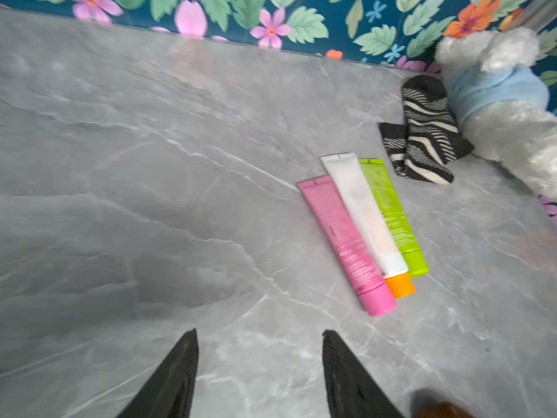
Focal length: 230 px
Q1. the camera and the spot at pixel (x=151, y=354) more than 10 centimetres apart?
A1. Yep

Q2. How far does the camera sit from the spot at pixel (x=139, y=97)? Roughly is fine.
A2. Approximately 26 centimetres

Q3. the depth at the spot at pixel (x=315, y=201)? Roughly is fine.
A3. Approximately 27 centimetres

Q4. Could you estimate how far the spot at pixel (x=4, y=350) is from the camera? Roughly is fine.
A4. Approximately 15 centimetres

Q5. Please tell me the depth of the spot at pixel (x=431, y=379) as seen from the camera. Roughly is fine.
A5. Approximately 24 centimetres

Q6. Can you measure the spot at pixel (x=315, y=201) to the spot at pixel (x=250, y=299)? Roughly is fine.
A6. Approximately 12 centimetres

